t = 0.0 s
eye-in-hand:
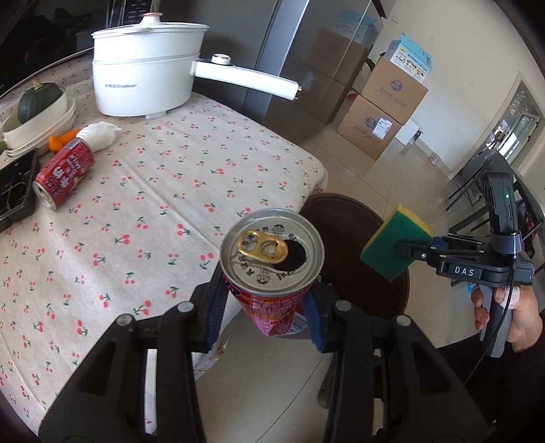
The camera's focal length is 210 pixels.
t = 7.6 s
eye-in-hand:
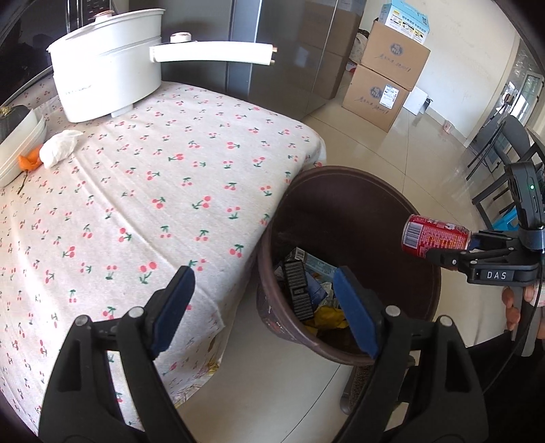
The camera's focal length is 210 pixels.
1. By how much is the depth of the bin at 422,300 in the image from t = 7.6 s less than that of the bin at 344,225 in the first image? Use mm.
203
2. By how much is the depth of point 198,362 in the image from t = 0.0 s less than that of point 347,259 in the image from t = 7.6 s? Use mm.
277
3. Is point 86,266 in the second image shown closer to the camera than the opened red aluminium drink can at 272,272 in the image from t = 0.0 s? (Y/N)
N
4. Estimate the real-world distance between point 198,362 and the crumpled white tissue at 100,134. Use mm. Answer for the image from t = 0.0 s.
318
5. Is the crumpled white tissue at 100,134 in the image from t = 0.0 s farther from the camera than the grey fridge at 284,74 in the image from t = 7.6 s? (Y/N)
N
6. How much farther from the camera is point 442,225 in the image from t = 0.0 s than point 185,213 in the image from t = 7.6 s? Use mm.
904
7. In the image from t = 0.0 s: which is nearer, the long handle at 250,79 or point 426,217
long handle at 250,79
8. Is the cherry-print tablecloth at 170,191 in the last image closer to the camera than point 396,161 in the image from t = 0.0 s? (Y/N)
Y
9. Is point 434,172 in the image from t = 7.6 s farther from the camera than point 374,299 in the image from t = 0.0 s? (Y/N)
Y
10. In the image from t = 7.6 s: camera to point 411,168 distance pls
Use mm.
846
